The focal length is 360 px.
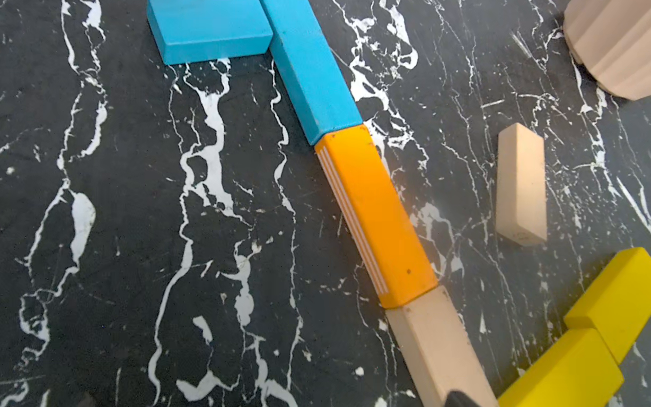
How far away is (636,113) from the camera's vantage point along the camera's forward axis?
38.3 cm

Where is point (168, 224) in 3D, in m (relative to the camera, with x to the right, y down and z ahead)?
(-0.069, 0.009, 0.147)

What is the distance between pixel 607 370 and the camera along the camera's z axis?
22.0 centimetres

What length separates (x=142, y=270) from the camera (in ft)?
0.448

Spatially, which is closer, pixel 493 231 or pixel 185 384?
pixel 185 384

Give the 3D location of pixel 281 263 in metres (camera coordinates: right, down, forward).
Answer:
(-0.022, 0.026, 0.167)

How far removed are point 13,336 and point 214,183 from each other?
0.094 m

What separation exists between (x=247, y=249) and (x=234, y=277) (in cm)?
1.4

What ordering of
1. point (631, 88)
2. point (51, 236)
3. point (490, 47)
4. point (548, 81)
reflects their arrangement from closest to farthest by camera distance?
point (51, 236) → point (490, 47) → point (548, 81) → point (631, 88)

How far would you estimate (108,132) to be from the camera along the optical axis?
0.148 metres

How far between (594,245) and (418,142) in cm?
15.0

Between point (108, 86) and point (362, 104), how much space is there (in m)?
0.142

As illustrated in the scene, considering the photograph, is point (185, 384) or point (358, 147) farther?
point (358, 147)

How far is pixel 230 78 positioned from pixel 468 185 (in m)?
0.161

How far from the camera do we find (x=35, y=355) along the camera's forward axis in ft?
0.364

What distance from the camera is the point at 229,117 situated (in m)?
0.179

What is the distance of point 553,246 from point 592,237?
0.044m

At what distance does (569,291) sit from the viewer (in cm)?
25.4

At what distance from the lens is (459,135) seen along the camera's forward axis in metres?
0.257

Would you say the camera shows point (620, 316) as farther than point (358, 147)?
Yes

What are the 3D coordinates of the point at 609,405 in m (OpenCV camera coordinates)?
(0.162, 0.110, 0.236)

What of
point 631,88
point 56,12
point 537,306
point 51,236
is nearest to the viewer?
point 51,236

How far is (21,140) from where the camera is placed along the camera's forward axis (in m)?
0.129
